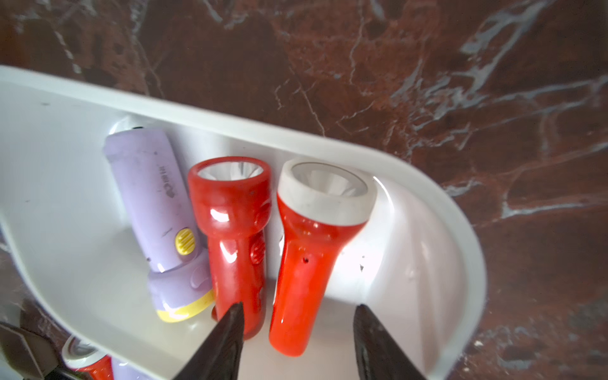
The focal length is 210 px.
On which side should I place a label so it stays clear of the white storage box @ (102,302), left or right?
right

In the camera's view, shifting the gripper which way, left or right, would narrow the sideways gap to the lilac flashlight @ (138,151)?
left

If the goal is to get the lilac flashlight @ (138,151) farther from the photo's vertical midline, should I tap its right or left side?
right

